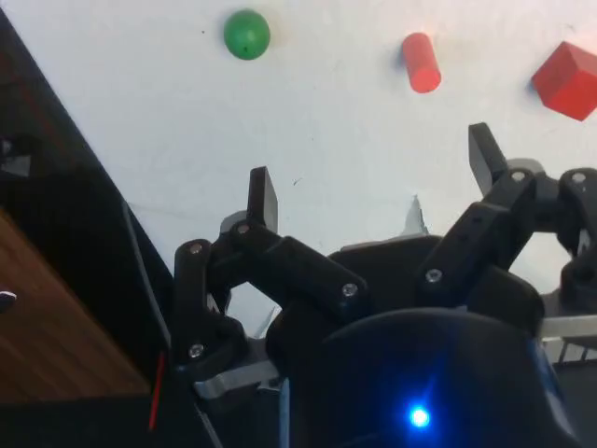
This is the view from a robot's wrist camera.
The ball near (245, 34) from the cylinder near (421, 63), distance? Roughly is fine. I get 16 centimetres.
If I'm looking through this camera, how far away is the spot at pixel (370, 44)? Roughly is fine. It's roughly 57 centimetres from the lens.
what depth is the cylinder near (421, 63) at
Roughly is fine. Somewhere near 53 centimetres.
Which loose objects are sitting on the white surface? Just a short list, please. Ball, cylinder, cube
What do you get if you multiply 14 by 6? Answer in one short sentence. Multiplying 14 by 6 gives 84.
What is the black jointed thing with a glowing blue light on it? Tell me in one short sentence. It is a robot gripper.
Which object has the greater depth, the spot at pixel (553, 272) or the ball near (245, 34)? The spot at pixel (553, 272), by depth.
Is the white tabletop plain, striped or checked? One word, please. Plain
